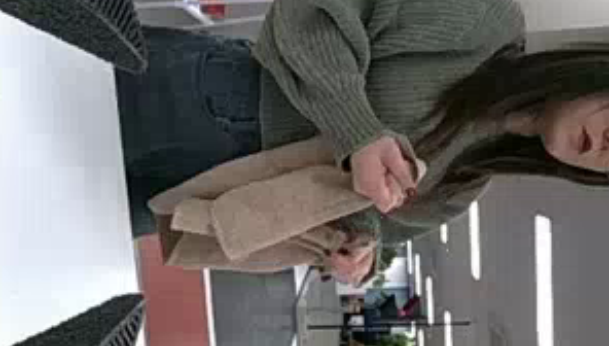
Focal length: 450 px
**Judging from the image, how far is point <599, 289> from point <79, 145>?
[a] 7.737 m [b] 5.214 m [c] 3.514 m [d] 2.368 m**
c

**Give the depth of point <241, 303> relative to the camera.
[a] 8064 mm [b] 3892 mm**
b

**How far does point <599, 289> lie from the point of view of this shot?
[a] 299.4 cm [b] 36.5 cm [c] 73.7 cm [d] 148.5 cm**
a

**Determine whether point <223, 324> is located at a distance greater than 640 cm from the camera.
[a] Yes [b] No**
b

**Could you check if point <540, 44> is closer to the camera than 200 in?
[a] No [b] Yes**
b

